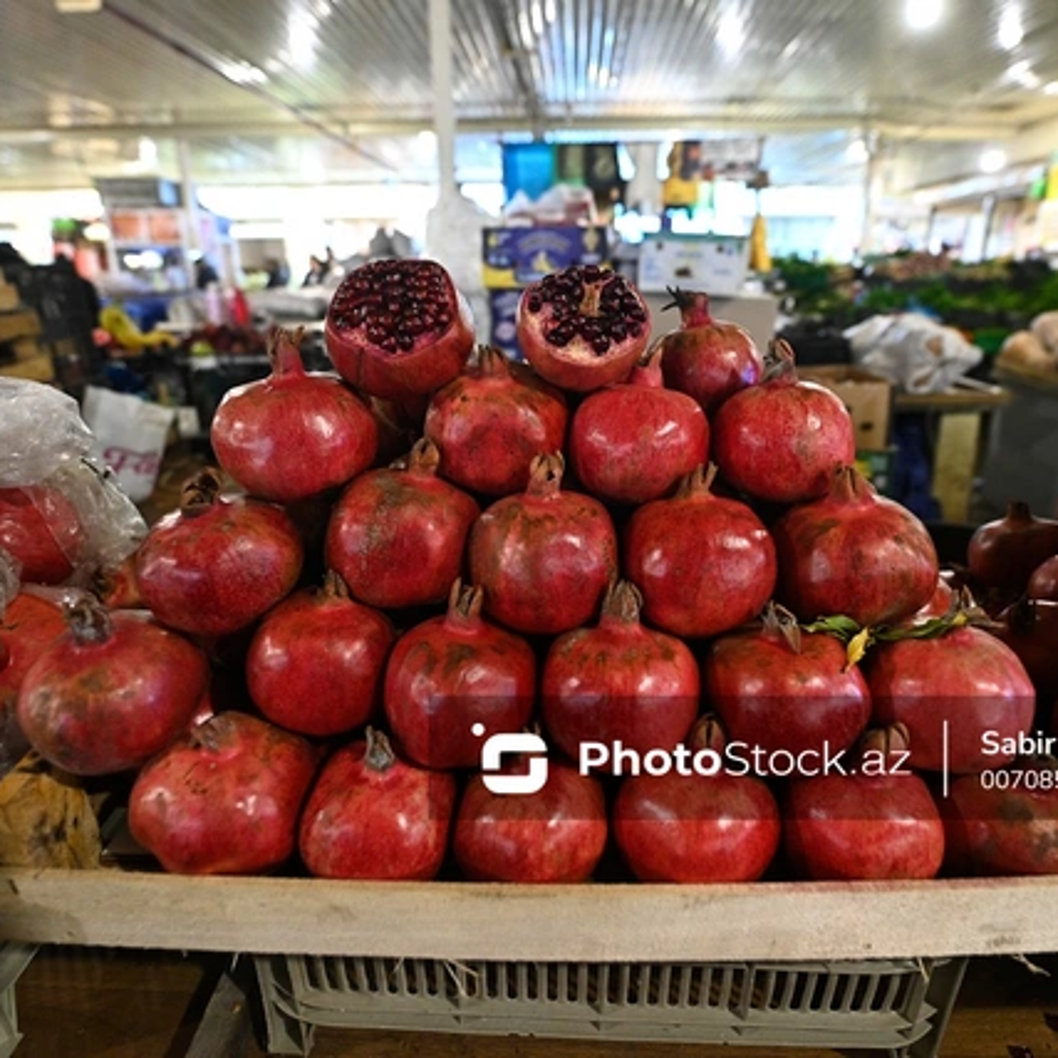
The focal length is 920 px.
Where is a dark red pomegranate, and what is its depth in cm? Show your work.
Position in the image: (110, 692)
Edge pixels: (26, 734), (199, 650)
Span in pixels = √((199 − 26)² + (734 − 650)²) = 192 px
Real span ≈ 9.8 cm
Depth = focal length × real span ÷ span in pixels = 920 × 9.8 ÷ 192 = 47.0 cm
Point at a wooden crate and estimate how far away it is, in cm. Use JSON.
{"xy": [566, 910], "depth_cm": 45.5}
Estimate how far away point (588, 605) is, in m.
0.502
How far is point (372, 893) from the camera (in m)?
0.453
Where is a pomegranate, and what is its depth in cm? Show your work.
Position in the image: (224, 799)
Edge pixels: (137, 841), (313, 751)
Span in pixels = √((313 − 137)² + (841 − 751)²) = 198 px
Real span ≈ 10.0 cm
Depth = focal length × real span ÷ span in pixels = 920 × 10.0 ÷ 198 = 46.5 cm
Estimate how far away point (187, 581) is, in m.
0.487
